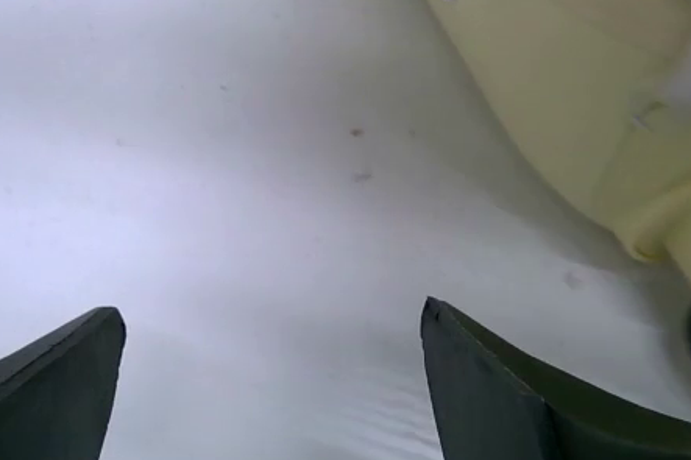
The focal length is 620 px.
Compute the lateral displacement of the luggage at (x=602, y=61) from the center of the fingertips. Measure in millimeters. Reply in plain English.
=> The side offset from the fingertips to the luggage at (x=602, y=61) works out to 93 mm right.
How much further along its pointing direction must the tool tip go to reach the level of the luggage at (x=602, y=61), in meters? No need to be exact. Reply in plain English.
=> In the gripper's forward direction, the gap from the tips to the luggage at (x=602, y=61) measures 0.07 m.
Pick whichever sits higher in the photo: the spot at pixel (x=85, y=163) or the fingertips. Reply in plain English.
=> The spot at pixel (x=85, y=163) is higher in the photo.
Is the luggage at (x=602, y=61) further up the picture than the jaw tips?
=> Yes.
